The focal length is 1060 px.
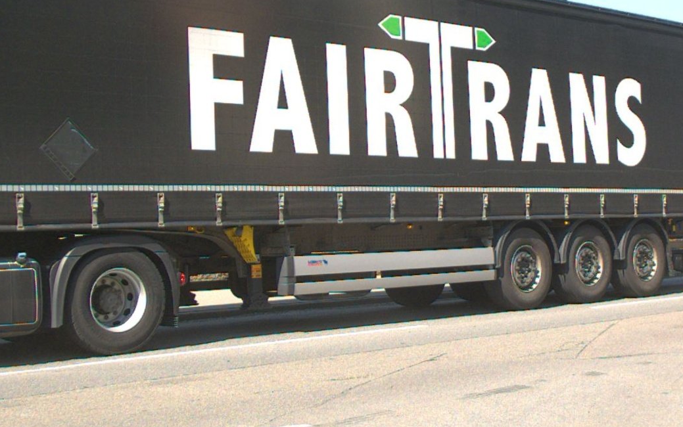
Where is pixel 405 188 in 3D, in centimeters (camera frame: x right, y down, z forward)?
(76, -27, 1247)

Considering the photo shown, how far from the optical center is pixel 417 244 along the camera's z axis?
13.4 m

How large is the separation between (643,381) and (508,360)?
143cm

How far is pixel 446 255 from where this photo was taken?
42.7 ft

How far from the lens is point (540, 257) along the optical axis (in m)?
14.1

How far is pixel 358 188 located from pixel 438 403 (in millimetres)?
4798

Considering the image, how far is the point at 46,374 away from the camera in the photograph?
9.04 meters

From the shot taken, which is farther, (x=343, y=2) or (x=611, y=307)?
(x=611, y=307)

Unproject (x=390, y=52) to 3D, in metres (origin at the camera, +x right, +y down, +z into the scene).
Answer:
(0.58, -1.81, 12.47)

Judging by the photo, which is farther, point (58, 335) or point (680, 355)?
point (58, 335)

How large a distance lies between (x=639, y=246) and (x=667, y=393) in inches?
314

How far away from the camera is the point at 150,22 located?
34.3 ft

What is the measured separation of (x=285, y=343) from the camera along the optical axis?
1080 cm

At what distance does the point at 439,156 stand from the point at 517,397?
5.43m

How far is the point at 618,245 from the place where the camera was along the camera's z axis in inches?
592

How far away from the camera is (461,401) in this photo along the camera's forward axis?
7.65m

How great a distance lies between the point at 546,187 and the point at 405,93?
2719 mm

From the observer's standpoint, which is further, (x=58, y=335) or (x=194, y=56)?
(x=58, y=335)

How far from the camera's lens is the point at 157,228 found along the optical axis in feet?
36.1

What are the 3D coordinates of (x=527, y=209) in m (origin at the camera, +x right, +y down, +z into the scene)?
(2.44, -0.05, 13.80)

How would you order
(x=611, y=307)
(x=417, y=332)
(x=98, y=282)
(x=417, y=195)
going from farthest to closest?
(x=611, y=307)
(x=417, y=195)
(x=417, y=332)
(x=98, y=282)

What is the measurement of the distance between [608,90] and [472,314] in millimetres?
4005

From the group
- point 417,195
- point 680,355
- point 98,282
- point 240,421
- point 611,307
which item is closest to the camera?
point 240,421
